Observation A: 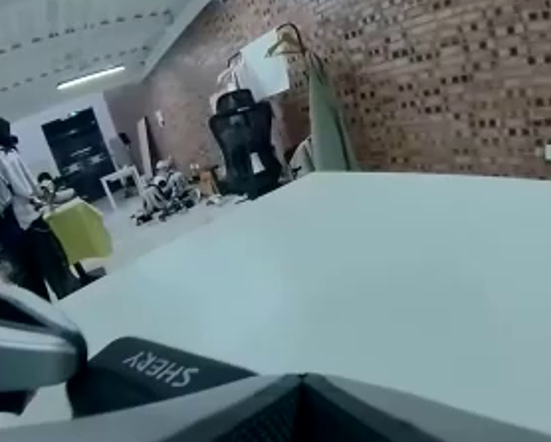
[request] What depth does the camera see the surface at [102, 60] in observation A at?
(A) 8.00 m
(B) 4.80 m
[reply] B
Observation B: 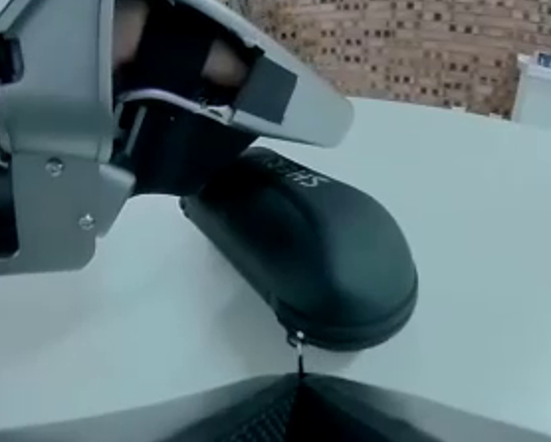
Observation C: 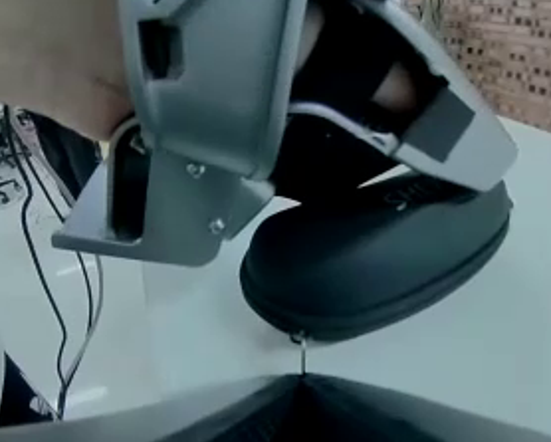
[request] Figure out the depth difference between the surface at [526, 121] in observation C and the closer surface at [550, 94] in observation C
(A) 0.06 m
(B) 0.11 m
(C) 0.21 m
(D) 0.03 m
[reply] C
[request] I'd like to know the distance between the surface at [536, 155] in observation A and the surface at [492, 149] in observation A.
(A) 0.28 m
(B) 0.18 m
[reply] A
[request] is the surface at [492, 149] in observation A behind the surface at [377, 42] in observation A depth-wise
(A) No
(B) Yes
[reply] A
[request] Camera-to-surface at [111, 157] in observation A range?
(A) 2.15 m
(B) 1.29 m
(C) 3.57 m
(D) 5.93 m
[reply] D
